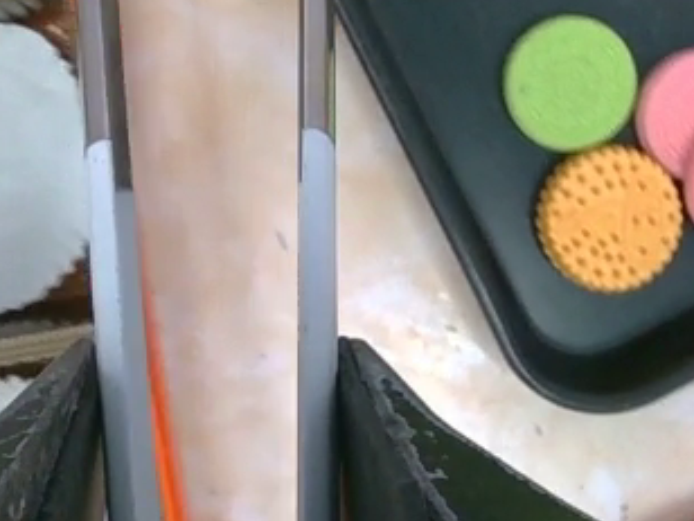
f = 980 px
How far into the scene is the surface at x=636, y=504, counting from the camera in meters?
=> 0.361
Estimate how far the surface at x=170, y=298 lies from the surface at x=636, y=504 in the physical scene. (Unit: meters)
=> 0.182
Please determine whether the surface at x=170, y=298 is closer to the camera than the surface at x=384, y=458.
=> no
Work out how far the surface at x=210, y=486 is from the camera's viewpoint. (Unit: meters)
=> 0.336
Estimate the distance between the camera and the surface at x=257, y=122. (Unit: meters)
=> 0.324
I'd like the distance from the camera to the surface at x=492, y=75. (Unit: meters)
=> 0.335
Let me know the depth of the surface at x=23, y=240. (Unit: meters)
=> 0.303
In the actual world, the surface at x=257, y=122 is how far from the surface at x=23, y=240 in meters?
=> 0.086
